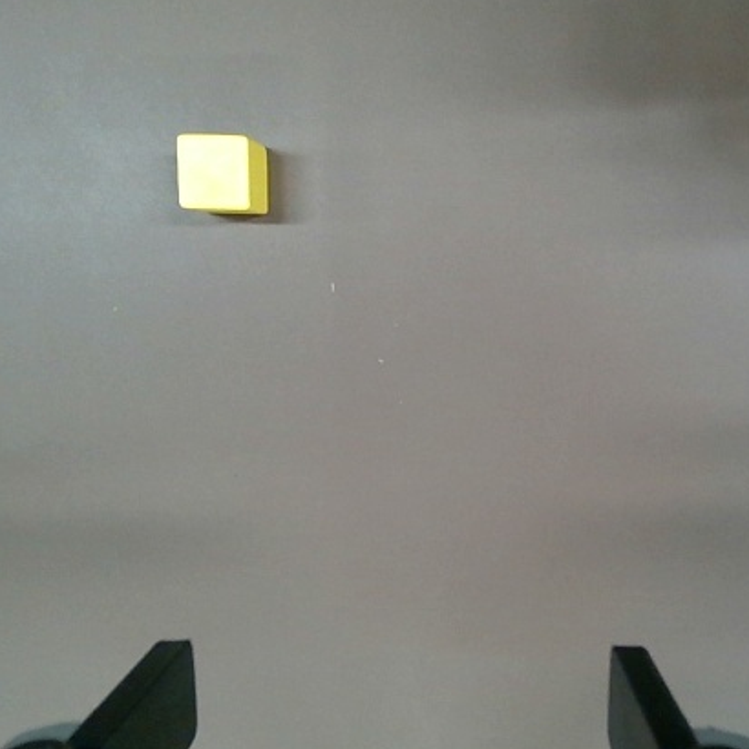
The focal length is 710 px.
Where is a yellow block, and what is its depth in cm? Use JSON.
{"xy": [223, 170], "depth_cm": 48.5}
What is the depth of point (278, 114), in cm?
52.4
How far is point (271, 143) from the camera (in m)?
0.528
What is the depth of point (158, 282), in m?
0.549
